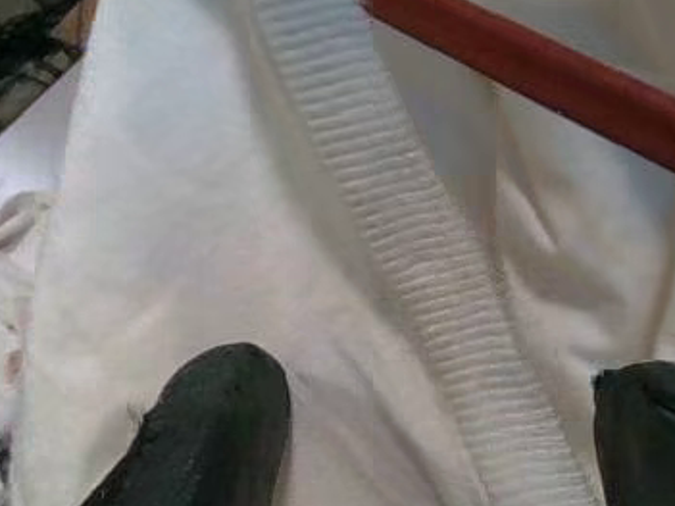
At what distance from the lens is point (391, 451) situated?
3.79 inches

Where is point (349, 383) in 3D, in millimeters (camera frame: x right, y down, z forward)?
(1, 17, 102)

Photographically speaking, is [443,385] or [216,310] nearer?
[443,385]

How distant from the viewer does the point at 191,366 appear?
92mm

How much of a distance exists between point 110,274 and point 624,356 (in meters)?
0.082

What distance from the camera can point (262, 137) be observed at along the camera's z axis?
119mm

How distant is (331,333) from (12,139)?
25.18 inches

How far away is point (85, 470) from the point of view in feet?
0.372

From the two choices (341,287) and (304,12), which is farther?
(341,287)

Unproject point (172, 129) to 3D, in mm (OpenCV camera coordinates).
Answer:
(-25, -18, 125)

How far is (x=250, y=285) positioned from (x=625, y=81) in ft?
0.197

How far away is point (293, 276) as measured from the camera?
0.376 ft

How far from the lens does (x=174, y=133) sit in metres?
0.125

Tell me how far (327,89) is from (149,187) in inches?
1.87

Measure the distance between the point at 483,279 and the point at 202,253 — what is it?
0.166 ft

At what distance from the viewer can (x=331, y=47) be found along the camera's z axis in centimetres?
8.6

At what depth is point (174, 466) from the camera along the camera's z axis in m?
0.069

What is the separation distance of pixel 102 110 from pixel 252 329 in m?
0.043

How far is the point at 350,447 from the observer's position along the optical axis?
0.323ft

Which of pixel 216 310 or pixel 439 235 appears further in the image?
pixel 216 310

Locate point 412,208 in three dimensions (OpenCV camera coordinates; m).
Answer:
(0.008, -0.005, 0.089)
